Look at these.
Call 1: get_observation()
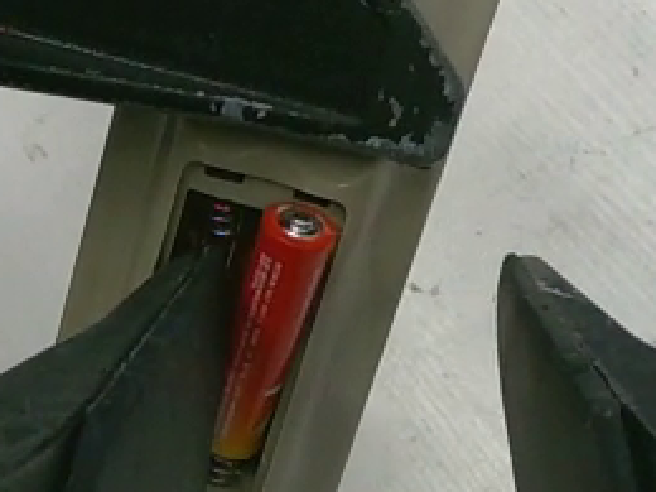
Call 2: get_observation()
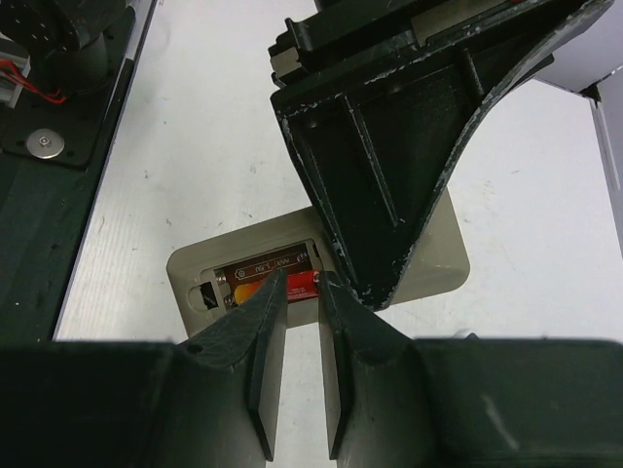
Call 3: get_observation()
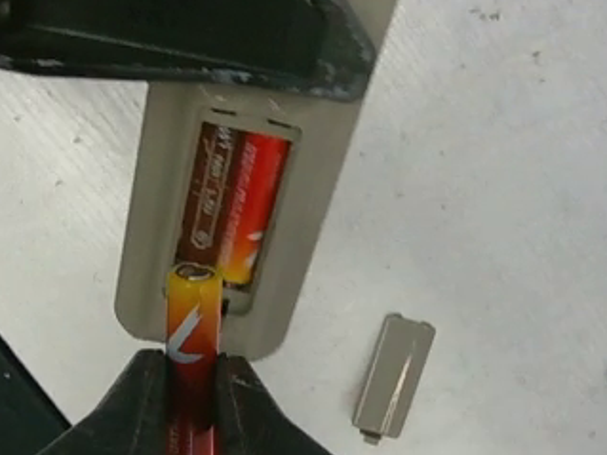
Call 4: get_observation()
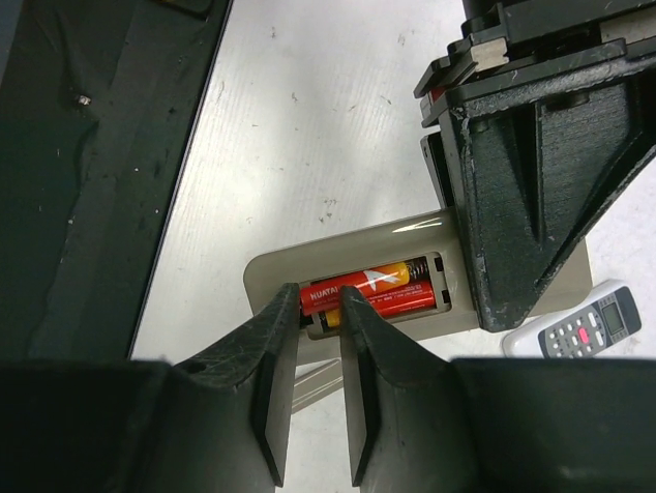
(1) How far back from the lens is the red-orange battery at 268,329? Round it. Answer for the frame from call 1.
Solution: 14 cm
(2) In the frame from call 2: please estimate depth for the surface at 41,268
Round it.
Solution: 32 cm
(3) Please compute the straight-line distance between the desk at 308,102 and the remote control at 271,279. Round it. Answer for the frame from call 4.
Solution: 21 cm
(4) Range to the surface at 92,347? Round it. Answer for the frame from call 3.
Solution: 35 cm
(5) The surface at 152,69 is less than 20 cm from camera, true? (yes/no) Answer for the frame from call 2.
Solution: no
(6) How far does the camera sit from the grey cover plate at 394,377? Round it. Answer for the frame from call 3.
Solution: 35 cm
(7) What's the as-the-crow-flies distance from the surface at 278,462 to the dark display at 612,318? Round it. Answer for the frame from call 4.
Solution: 39 cm
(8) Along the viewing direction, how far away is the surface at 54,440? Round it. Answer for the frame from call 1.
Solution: 8 cm
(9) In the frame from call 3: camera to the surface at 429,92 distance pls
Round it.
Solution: 33 cm
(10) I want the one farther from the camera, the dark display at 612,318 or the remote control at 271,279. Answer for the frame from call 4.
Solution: the dark display
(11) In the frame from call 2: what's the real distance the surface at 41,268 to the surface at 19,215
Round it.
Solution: 5 cm
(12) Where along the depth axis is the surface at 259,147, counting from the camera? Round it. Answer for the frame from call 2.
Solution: 42 cm
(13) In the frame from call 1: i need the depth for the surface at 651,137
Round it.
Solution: 34 cm
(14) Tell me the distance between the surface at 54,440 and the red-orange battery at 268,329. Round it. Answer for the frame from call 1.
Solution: 6 cm
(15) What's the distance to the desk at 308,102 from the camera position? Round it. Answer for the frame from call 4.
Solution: 33 cm
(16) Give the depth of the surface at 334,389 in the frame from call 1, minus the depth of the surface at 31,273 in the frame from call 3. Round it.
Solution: -19 cm
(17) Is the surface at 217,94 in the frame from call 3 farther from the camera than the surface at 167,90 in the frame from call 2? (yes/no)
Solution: no
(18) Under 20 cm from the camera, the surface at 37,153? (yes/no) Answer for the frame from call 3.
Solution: no
